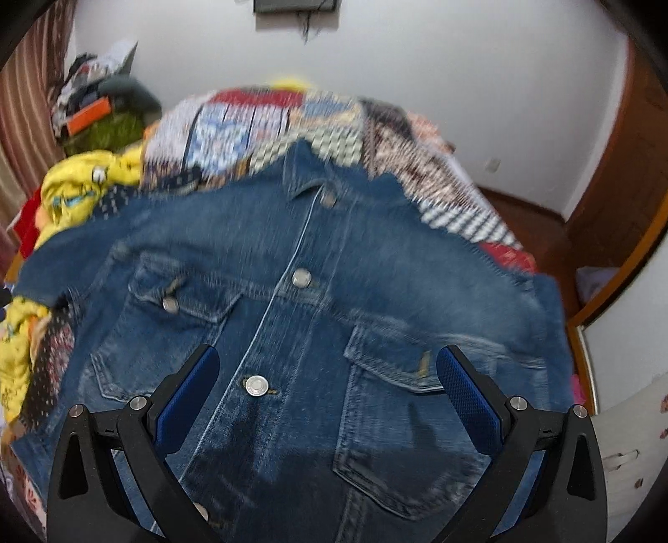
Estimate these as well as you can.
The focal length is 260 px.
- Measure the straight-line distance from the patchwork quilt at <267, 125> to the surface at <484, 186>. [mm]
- 1509 millimeters
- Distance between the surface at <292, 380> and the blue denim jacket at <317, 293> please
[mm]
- 79 millimeters
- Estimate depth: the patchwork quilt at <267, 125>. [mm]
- 488 millimeters
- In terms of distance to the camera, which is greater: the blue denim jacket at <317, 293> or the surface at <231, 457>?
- The blue denim jacket at <317, 293>
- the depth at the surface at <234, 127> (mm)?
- 468 millimeters
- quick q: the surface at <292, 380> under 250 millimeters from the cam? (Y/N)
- Y
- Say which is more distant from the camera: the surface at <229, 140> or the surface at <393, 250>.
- The surface at <229, 140>
